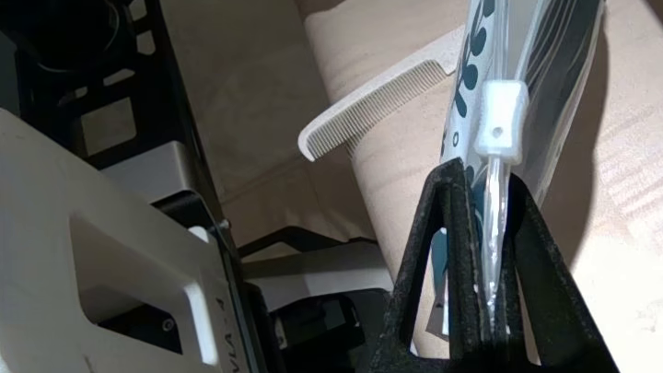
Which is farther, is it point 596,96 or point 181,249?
point 181,249

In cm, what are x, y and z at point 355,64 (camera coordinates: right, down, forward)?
(1.7, -8.1, 39.5)

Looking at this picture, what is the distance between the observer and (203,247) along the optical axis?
1.558 feet

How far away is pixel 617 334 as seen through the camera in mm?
274

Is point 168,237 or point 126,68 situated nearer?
point 168,237

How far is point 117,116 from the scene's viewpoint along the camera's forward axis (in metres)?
0.588

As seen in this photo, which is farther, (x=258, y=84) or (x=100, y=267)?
(x=258, y=84)

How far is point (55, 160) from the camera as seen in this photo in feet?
1.060

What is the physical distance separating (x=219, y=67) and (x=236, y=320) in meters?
1.197

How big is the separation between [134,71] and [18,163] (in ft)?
1.089

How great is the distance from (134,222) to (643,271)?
29.5 cm

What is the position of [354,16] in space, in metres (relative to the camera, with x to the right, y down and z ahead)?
(0.016, -0.117, 0.410)

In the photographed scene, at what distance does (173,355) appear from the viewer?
0.355 metres

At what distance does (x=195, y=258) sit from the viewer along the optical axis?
0.454m

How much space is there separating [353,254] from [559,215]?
2.048 ft

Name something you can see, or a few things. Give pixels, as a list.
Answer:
- slider [501,122]

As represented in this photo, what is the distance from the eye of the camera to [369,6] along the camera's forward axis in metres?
0.408

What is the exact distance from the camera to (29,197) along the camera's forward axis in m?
0.287
